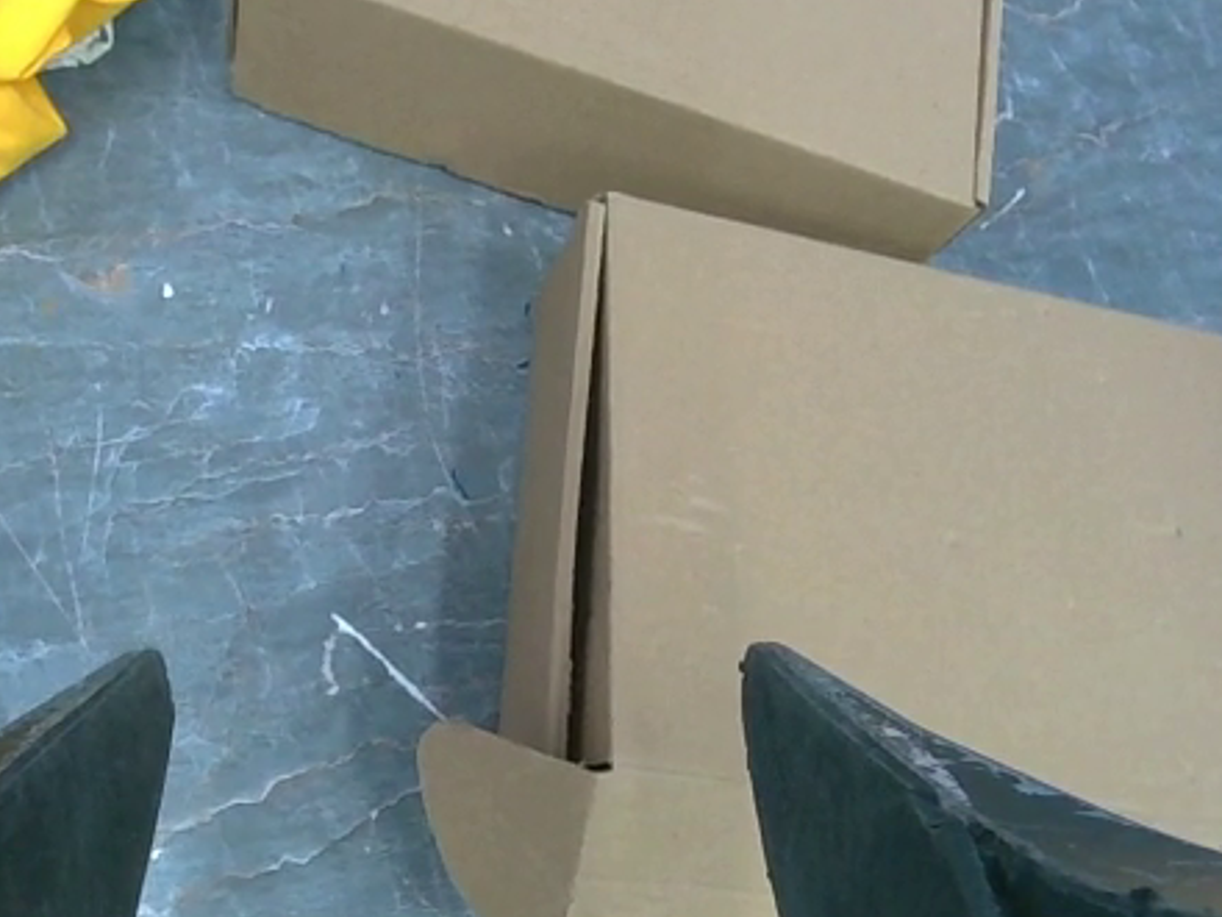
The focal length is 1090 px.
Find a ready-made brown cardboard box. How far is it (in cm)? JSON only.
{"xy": [759, 48], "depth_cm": 36.3}
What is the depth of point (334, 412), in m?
0.359
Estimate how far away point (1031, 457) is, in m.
0.331
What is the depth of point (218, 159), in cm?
37.6
